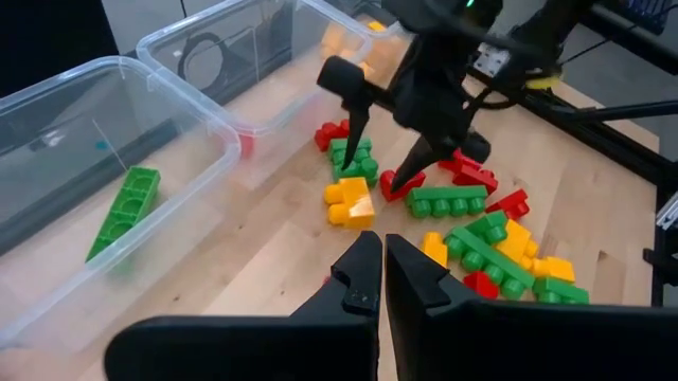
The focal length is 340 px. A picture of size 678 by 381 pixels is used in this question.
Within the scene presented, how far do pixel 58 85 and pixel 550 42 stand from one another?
0.462 m

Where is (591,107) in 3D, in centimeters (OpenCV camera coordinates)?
(54.9, -19.1, 74.7)

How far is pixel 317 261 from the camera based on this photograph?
440mm

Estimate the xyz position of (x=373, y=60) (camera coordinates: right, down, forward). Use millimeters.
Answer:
(56, -237, 609)

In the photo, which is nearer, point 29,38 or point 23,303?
point 23,303

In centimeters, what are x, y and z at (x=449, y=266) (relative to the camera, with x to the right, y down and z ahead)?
(14.9, 9.9, 47.2)

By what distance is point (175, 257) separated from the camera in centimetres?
39.1

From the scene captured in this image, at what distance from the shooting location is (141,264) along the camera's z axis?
0.334 m

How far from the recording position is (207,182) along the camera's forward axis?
0.304 m

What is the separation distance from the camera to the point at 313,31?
0.514m

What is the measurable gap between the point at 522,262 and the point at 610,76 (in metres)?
0.907

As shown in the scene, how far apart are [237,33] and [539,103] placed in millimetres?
595

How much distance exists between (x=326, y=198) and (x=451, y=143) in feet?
0.695

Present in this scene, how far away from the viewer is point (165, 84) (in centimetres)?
35.3

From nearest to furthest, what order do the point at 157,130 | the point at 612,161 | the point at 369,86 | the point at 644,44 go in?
the point at 369,86, the point at 157,130, the point at 612,161, the point at 644,44

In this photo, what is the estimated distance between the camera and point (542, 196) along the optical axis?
1.926 ft

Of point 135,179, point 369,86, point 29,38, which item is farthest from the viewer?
point 29,38

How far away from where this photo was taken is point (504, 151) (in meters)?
0.628

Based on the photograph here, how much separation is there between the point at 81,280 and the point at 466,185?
507 millimetres

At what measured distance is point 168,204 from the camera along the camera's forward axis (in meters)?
0.289

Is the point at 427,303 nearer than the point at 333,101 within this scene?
Yes

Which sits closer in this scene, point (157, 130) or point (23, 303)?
point (23, 303)

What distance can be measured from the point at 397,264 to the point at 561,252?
56.3 cm
